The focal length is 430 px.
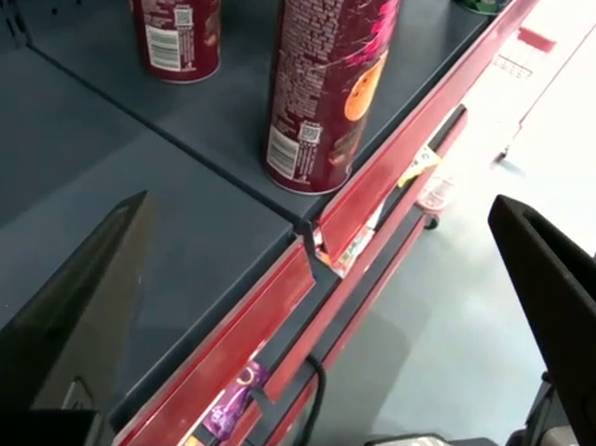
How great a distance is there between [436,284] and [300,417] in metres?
0.631

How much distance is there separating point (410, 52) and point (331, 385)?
94.1cm

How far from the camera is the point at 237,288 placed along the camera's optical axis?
10.21 inches

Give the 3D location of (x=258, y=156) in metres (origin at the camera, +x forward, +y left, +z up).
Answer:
(0.326, 0.030, 0.049)

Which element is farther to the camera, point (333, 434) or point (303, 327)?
point (333, 434)

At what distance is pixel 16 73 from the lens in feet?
1.122

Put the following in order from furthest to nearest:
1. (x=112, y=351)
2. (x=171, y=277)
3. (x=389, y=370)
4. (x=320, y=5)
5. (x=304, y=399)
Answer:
(x=389, y=370), (x=304, y=399), (x=171, y=277), (x=320, y=5), (x=112, y=351)

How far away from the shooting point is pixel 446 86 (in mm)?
419

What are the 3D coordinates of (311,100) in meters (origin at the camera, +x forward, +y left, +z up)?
(0.255, -0.007, 0.071)

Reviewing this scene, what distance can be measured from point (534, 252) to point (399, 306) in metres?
1.275

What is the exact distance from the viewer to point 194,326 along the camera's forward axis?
0.240m

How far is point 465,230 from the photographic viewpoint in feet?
5.077

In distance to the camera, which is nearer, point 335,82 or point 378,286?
point 335,82

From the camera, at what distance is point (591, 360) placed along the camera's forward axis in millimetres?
91

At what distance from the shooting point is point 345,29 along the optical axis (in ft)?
0.726

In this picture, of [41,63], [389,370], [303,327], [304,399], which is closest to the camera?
[41,63]

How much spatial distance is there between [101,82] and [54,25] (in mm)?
86

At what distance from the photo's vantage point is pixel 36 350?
7.5cm

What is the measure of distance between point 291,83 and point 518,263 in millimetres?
176

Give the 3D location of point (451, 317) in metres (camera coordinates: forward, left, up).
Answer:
(1.340, -0.469, -0.291)

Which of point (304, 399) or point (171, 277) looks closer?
point (171, 277)

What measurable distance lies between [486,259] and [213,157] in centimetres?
136.7

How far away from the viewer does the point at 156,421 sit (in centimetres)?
21.7
